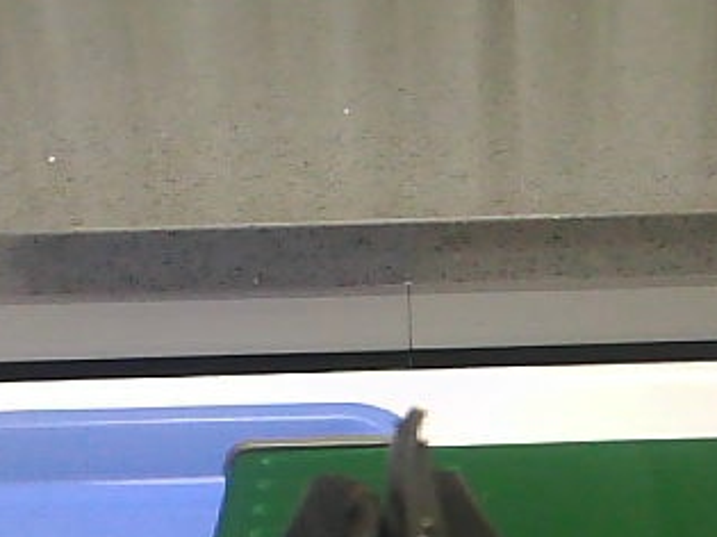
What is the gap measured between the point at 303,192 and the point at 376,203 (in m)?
0.048

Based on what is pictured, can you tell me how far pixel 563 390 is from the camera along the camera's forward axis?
618mm

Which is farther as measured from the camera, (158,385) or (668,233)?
(158,385)

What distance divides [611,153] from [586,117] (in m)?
0.073

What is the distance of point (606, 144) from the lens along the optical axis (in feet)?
2.301

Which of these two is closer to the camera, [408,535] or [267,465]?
[408,535]

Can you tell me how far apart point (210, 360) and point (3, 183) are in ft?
0.545

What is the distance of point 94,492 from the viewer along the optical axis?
0.550 meters

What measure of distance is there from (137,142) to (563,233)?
297 mm

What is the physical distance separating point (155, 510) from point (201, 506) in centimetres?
2.2

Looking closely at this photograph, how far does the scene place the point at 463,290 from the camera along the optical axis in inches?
24.68

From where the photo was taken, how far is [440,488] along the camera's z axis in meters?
0.109

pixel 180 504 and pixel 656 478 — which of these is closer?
pixel 656 478

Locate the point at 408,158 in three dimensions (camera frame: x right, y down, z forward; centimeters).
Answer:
(3.1, -6.9, 69.6)

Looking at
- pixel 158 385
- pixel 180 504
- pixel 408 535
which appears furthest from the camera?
pixel 158 385

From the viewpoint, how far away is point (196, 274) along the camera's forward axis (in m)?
0.623

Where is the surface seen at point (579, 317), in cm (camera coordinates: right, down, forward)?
(12.6, 2.8, 63.5)

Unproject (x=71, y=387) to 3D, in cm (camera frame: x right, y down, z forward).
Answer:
(-16.5, 6.9, 64.5)

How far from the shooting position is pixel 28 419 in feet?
1.834

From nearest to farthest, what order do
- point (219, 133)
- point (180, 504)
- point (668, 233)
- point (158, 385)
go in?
point (180, 504), point (668, 233), point (158, 385), point (219, 133)

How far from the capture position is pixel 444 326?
2.104 ft

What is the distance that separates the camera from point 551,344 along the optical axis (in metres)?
0.646

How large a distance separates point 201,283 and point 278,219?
0.190 ft
